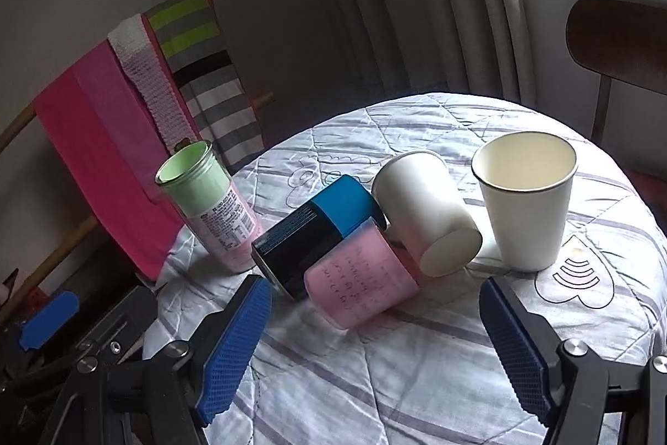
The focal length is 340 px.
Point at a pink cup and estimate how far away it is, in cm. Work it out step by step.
Position in the image: (359, 279)
Endpoints: (334, 248), (378, 312)
Apparent size = √((378 − 334)² + (312 − 248)²) = 78 px
Actual size ≈ 5.5 cm
Distance = focal length × actual size ÷ apparent size = 340 × 5.5 ÷ 78 = 24.0 cm
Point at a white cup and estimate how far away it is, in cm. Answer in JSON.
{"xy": [524, 172], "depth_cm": 23.0}
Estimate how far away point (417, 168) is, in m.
0.265
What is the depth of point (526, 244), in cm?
20.9
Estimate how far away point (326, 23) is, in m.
1.395
